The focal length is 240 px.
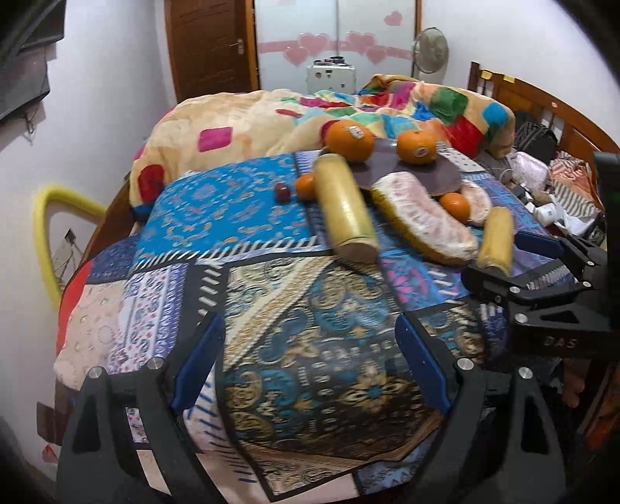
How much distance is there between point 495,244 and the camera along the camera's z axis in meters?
0.149

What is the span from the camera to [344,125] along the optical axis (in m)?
0.279

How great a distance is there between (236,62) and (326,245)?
266.3 cm

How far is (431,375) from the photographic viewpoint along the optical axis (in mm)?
66

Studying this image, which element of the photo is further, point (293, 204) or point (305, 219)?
point (293, 204)

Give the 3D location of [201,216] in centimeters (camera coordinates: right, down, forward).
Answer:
(-12.5, -3.8, 25.0)

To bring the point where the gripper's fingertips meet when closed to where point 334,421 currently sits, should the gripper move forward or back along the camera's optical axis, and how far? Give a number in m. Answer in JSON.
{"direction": "back", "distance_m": 0.020}

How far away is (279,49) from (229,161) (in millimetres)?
1743

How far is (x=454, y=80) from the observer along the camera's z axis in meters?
1.267

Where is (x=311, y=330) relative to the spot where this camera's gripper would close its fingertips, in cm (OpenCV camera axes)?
(0.1, 1.6, 1.5)

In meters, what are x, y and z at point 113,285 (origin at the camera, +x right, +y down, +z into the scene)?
(-0.334, 0.061, 0.297)

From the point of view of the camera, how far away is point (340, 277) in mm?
179

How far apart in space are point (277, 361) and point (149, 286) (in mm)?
137

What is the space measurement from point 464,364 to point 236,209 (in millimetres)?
248

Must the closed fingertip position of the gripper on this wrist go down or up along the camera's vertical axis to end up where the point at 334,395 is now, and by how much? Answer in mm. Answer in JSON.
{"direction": "down", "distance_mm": 48}

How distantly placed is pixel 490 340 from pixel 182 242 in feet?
0.933

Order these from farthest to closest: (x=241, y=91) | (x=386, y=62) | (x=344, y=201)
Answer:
1. (x=241, y=91)
2. (x=386, y=62)
3. (x=344, y=201)

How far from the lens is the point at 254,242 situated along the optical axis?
20.9 cm

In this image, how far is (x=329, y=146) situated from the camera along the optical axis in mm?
291

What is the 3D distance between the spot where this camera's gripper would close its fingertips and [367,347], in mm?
43

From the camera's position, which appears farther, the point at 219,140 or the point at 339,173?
the point at 219,140

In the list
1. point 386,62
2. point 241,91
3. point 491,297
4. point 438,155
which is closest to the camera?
point 491,297

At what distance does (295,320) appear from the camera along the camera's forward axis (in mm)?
151

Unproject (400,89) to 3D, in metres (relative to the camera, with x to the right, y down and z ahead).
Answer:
(0.379, -0.675, 0.786)

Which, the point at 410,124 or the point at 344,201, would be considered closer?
the point at 344,201

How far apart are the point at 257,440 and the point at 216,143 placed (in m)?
0.585

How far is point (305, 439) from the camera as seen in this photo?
107 millimetres
